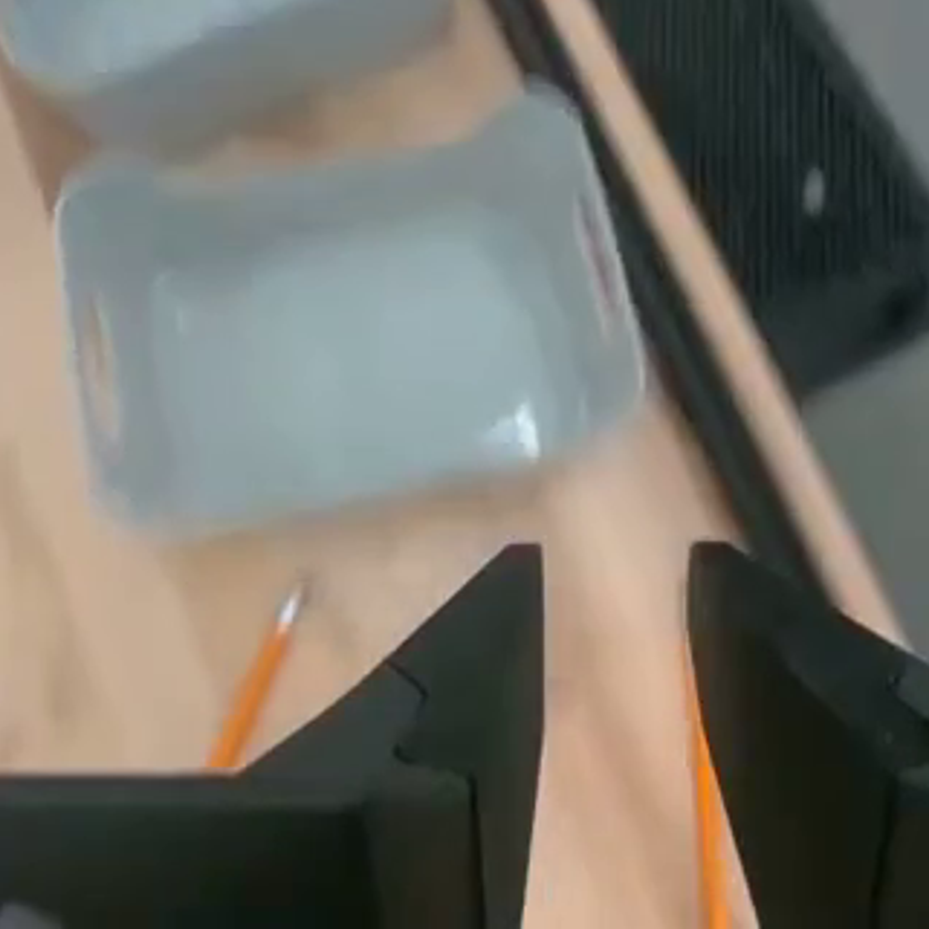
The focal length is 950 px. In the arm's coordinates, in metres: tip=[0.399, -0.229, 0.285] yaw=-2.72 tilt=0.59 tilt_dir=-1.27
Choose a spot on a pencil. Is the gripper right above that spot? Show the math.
Pencil: pixel (256, 684)
Where the gripper would land: (495, 613)
Offset right in the image ≈ -0.096 m
Offset up in the image ≈ -0.029 m
Image right, in the arm's axes = (cos(yaw), sin(yaw)) = (cos(-2.72), sin(-2.72)) = (-0.912, -0.409)
Image up, in the arm's axes = (-sin(yaw), cos(yaw)) = (0.409, -0.912)
Move = offset right * image right + offset up * image up = -0.096 * (-0.912, -0.409) + (-0.029) * (0.409, -0.912) = (0.076, 0.066) m
New position = tip + move = (0.399, -0.229) + (0.076, 0.066) = (0.475, -0.163) m
Distance to move = sqrt(0.076^2 + 0.066^2) = 0.101 m
Lined up (within 0.02 m)? 0.101 >= 0.02, so no
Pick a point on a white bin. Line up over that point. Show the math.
White bin: pixel (186, 1)
Where the gripper would land: (495, 613)
Offset right in the image ≈ -0.152 m
Offset up in the image ≈ 0.283 m
Image right, in the arm's axes = (cos(yaw), sin(yaw)) = (cos(-2.72), sin(-2.72)) = (-0.912, -0.409)
Image up, in the arm's axes = (-sin(yaw), cos(yaw)) = (0.409, -0.912)
Move = offset right * image right + offset up * image up = -0.152 * (-0.912, -0.409) + 0.283 * (0.409, -0.912) = (0.254, -0.196) m
New position = tip + move = (0.399, -0.229) + (0.254, -0.196) = (0.653, -0.425) m
Distance to move = sqrt(0.254^2 + (-0.196)^2) = 0.321 m
Lined up before the move (within 0.02 m)? 0.321 >= 0.02, so no
